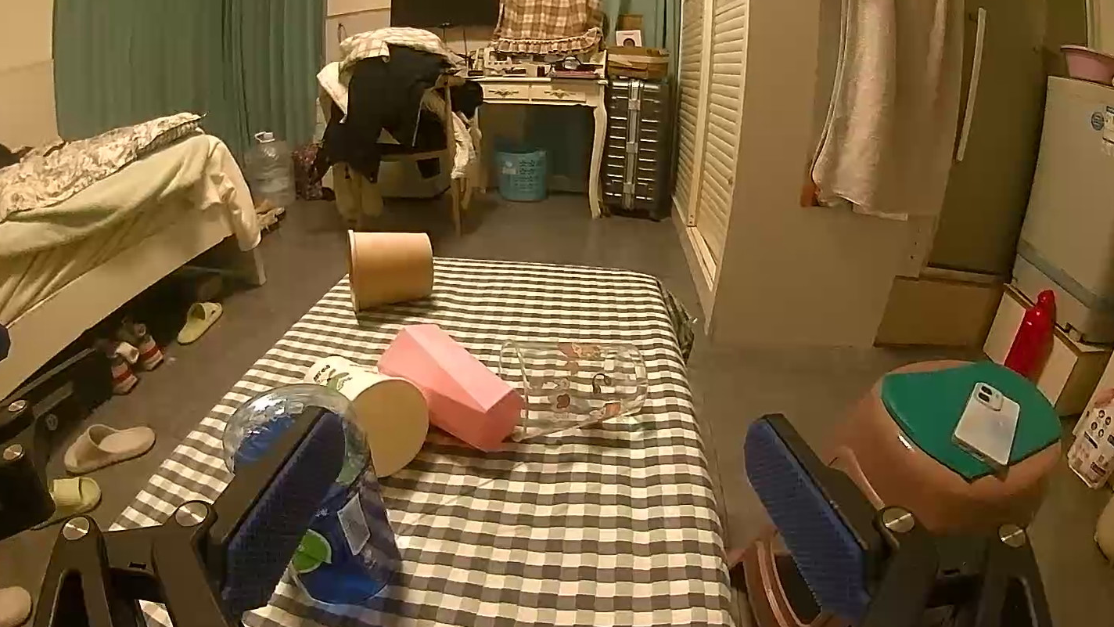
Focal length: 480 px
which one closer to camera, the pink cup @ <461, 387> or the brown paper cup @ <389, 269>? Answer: The pink cup
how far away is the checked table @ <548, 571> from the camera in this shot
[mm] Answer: 231 millimetres
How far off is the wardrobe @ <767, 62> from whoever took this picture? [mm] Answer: 1065 millimetres
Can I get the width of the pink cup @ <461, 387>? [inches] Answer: 2.0 inches
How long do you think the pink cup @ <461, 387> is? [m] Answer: 0.108 metres
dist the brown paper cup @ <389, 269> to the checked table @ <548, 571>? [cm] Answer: 34.2 centimetres
